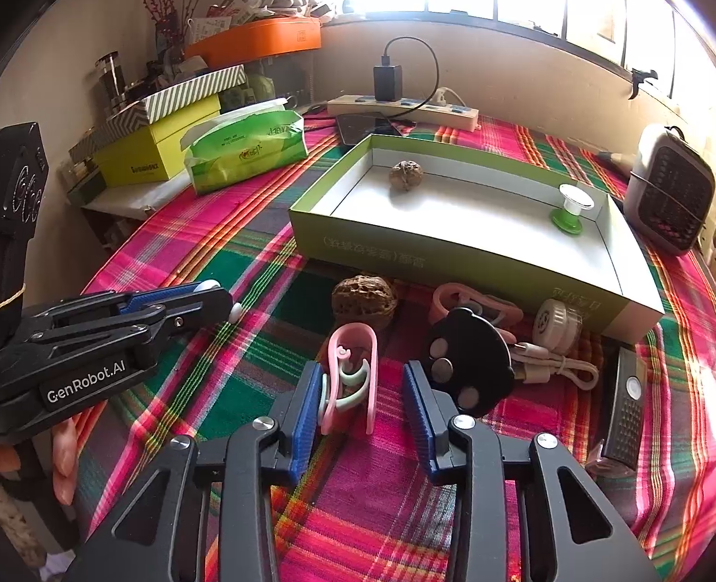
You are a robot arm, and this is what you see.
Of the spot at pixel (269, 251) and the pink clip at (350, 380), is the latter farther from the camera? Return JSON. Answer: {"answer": false}
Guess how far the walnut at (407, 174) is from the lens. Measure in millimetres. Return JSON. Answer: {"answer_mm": 209}
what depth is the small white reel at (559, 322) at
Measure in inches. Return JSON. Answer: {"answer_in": 4.2}
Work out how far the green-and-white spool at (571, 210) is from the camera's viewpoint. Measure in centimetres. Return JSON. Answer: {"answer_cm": 17.7}
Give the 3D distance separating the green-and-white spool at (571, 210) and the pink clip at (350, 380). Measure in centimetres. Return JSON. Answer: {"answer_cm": 21.5}
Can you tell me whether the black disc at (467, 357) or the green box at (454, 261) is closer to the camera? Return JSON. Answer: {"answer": "black disc"}
